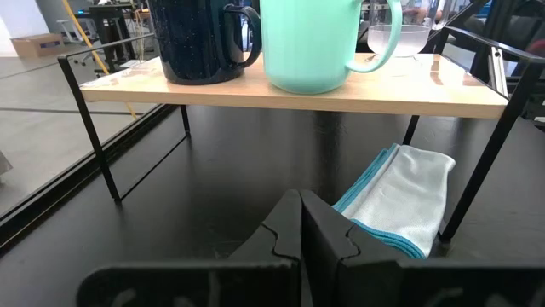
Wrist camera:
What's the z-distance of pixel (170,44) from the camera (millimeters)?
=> roughly 258 millimetres
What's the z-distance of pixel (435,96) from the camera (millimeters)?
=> roughly 227 millimetres
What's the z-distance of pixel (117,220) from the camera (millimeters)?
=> roughly 327 millimetres
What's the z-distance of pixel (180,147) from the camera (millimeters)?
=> roughly 470 millimetres
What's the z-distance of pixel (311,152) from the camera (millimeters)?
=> roughly 440 millimetres
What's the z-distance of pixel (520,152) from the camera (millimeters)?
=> roughly 412 millimetres
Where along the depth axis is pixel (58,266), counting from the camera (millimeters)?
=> roughly 276 millimetres
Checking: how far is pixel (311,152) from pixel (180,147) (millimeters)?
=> roughly 220 millimetres
